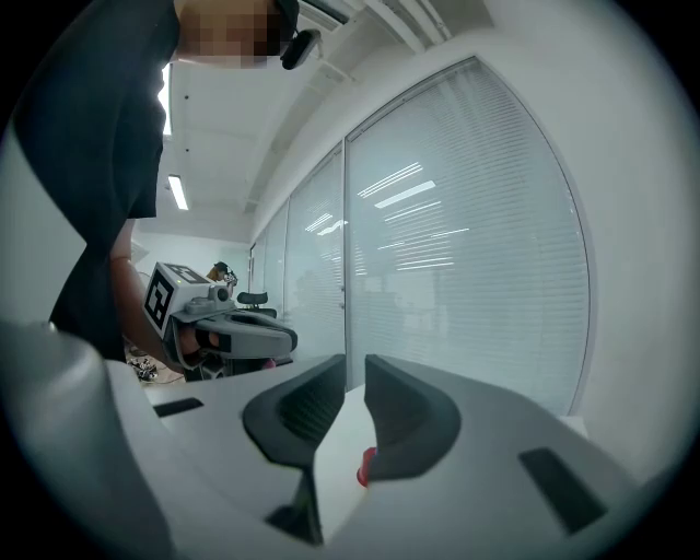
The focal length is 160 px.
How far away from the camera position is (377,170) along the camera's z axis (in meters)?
0.825

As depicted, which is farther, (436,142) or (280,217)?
(280,217)

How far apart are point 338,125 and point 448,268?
150.5cm

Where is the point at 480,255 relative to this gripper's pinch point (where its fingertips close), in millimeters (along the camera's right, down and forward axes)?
(432, -121, 370)

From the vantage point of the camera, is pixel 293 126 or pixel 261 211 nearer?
pixel 293 126

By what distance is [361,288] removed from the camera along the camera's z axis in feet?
2.862

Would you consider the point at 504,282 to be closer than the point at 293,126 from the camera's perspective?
Yes

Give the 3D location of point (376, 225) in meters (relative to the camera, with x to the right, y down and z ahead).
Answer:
(0.114, -0.253, 0.819)

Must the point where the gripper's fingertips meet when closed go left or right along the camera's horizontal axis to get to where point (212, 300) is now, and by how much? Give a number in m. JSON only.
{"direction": "left", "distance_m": 0.165}

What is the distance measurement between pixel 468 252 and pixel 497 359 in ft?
1.234

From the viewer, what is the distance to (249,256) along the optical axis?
157.31 inches

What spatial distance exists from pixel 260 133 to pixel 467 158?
272.9 centimetres

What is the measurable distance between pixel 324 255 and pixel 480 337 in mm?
1000

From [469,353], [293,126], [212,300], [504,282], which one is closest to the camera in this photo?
[212,300]

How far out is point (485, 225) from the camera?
1.521 ft

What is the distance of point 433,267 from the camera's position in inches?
23.56

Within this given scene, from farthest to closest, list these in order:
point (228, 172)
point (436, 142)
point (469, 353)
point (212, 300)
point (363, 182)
point (228, 172) → point (363, 182) → point (436, 142) → point (469, 353) → point (212, 300)

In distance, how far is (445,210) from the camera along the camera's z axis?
0.566m

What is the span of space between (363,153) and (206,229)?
4.654m

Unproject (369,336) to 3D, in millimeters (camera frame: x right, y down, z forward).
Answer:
(76, 312, 816)

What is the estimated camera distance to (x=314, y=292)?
3.993 feet

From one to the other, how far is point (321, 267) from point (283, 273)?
81.7cm

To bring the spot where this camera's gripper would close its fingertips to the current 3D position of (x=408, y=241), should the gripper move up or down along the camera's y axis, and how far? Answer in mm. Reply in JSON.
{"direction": "up", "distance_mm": 201}

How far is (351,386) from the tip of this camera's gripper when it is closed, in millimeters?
990

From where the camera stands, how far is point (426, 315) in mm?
609

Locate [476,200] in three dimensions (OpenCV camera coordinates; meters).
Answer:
(0.434, -0.267, 0.481)

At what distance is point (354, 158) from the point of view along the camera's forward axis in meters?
0.981
